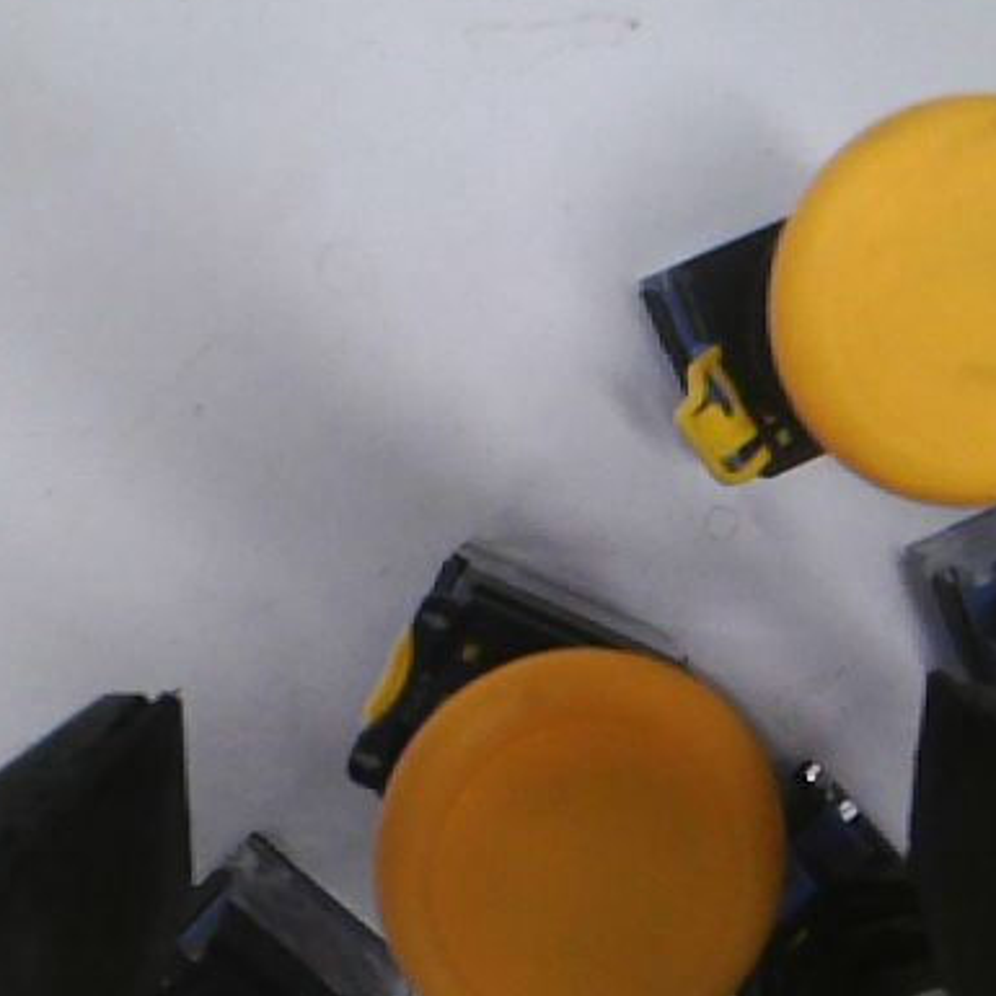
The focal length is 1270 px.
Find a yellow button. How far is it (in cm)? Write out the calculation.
Position in the image: (971, 267)
Edge pixels: (971, 97), (971, 503)
Span in the image = 503 − 97 = 406 px
Physical span ≈ 3.8 cm
Depth = focal length × physical span / span in the image = 1270 × 3.8 / 406 = 11.9 cm
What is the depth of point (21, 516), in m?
0.18
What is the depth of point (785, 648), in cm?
19.3
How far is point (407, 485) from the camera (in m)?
0.18
